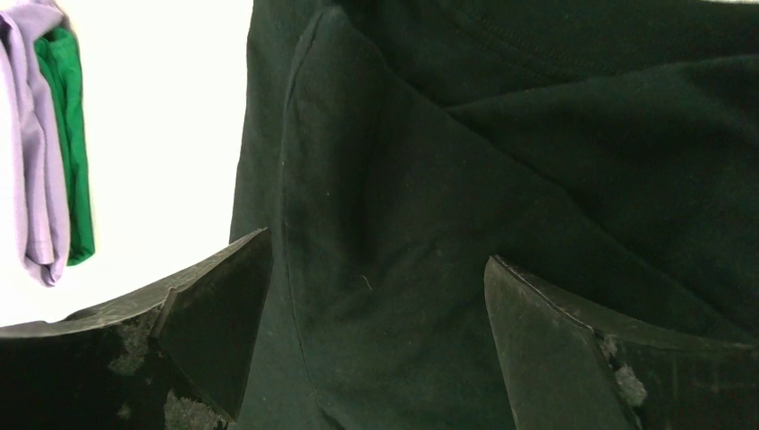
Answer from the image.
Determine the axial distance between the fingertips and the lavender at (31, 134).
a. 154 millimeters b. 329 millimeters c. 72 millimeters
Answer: a. 154 millimeters
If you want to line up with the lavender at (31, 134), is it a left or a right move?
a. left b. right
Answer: a. left
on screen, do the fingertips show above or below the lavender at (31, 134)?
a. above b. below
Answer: b. below
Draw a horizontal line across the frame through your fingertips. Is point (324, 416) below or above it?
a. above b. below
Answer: b. below
